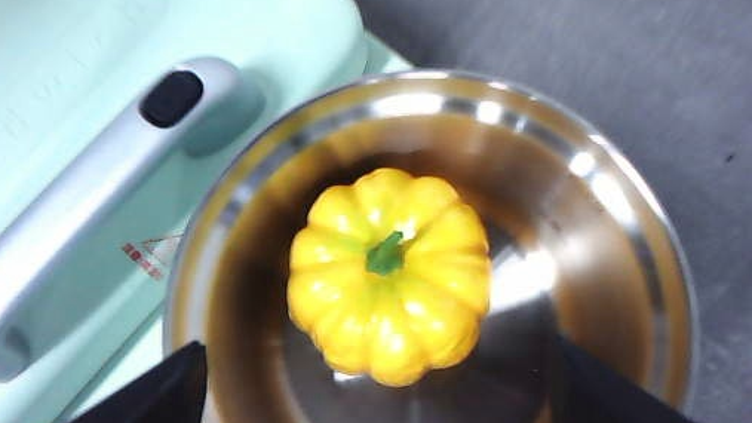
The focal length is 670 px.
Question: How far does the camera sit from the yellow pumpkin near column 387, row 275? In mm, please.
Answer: approx. 235 millimeters

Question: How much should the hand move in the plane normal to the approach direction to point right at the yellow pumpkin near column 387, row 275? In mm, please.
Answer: right: 4 millimeters / down: 37 millimeters

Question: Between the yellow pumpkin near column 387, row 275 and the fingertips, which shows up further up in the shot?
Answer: the yellow pumpkin near column 387, row 275

